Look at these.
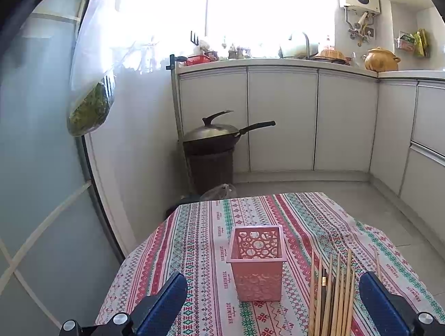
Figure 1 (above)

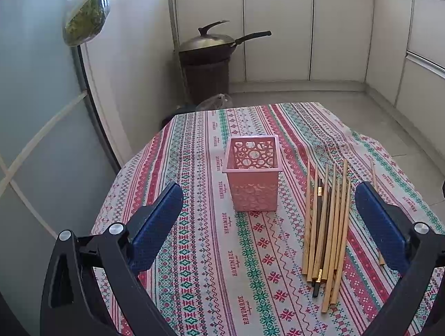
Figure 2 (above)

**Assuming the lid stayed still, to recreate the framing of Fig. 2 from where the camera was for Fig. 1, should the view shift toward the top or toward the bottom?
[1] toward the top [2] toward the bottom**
[2]

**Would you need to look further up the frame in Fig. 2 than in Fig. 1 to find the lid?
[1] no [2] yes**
[2]

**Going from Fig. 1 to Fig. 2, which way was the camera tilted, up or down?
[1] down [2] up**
[1]

